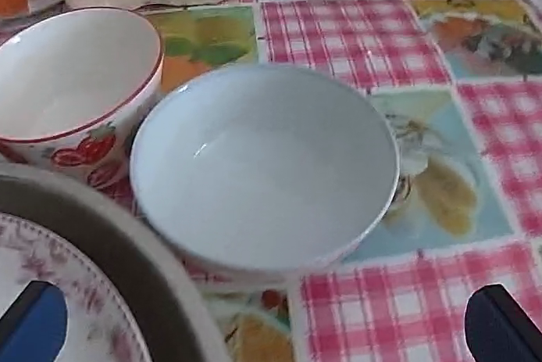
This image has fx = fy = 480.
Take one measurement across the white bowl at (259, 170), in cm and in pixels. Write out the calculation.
Physical size ≈ 11.2 cm
Opposite edges: (131, 170), (397, 170)
Size in the image = 397 - 131 = 266 px
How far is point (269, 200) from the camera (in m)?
0.22
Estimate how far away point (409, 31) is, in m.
0.35
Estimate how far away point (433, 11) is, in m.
0.38
